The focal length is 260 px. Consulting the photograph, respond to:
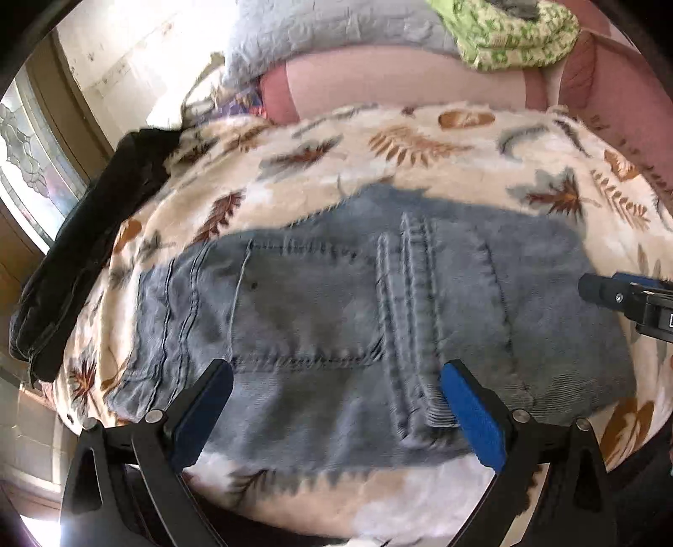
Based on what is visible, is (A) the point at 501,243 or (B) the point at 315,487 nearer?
(B) the point at 315,487

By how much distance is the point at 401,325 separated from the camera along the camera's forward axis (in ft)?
0.518

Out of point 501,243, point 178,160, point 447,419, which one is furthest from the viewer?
point 178,160

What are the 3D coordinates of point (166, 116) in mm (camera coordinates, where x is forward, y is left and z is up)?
(509, 499, 508)

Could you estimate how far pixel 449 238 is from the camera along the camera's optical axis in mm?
187

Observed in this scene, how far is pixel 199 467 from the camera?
0.147 meters

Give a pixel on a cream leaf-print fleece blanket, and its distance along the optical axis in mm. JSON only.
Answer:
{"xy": [420, 142], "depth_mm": 332}

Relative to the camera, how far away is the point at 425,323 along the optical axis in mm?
148

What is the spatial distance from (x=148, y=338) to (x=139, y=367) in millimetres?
29

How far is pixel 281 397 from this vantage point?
13.7 centimetres

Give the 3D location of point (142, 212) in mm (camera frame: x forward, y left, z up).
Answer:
(389, 382, 151)

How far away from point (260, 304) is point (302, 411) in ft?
0.246

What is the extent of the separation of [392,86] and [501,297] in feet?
1.901

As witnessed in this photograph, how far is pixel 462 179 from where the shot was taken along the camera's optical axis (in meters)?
0.265

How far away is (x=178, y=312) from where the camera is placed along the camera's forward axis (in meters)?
0.187

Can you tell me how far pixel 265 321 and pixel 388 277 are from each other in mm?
91

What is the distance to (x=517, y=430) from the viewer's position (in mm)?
54

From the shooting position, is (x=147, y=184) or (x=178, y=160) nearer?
(x=147, y=184)
